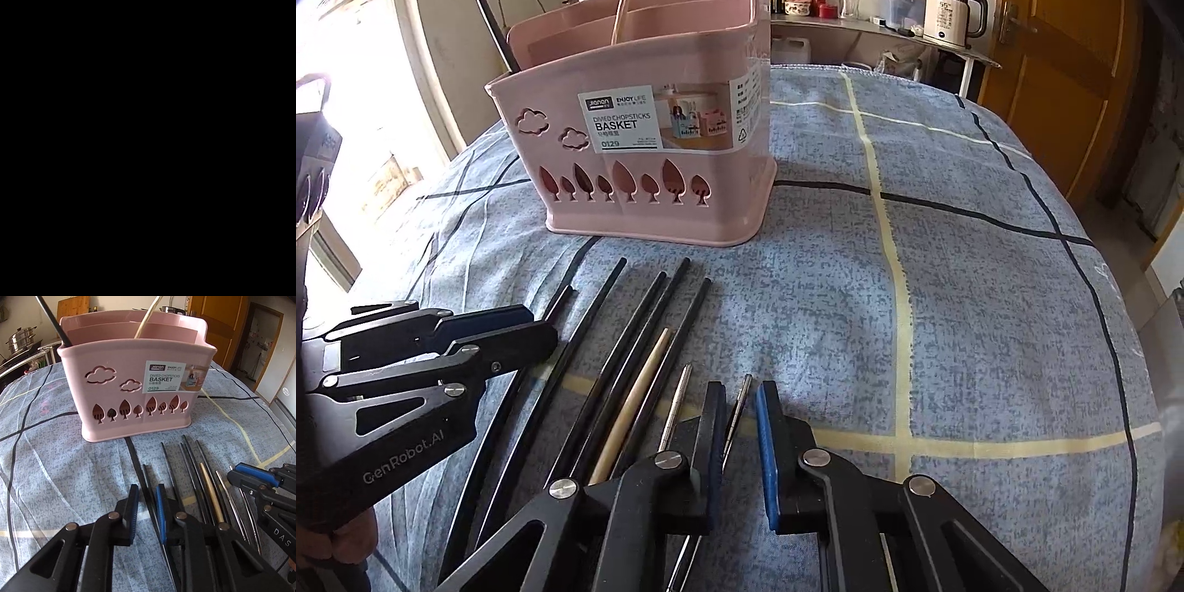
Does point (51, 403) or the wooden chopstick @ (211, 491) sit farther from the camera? Point (51, 403).
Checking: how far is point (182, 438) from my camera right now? 16.8 centimeters.
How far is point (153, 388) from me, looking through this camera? 12.8 centimeters.
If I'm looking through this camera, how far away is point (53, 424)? 16.3 centimeters.
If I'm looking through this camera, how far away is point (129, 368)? 10.4 centimeters.
